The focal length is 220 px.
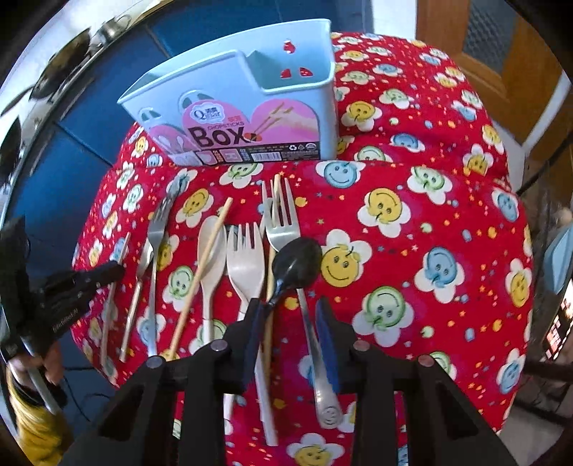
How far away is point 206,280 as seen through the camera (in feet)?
0.517

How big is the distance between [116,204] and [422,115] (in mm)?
391

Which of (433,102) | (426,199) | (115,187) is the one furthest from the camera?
(115,187)

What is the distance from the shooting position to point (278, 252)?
0.149 metres

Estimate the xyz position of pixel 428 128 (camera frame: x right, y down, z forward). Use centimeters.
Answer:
(13.8, -11.8, 15.8)

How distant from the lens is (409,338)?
4.68 inches

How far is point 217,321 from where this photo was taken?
6.04 inches

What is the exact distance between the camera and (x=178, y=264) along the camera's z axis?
17.8 centimetres

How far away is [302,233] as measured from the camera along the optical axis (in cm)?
15.7

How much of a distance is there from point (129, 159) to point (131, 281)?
21.6 centimetres

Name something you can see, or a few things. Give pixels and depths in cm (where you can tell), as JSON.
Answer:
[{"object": "wooden door", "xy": [494, 53]}, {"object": "cloth", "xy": [429, 233], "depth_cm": 13.4}, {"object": "cream fork", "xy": [245, 258], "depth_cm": 14.8}, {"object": "metal fork", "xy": [282, 222], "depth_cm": 15.8}, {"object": "cream spoon", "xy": [218, 255], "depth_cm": 16.1}, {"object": "black spoon", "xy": [297, 256], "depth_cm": 14.2}]

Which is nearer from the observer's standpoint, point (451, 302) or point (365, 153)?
point (451, 302)

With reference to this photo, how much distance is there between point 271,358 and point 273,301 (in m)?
0.041

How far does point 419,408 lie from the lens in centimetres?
4.5

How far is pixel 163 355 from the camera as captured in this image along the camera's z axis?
156 mm

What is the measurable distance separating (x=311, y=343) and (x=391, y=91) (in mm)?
260

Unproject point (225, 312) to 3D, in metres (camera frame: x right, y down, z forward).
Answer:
(-0.046, 0.047, 0.154)

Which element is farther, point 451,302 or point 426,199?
point 426,199
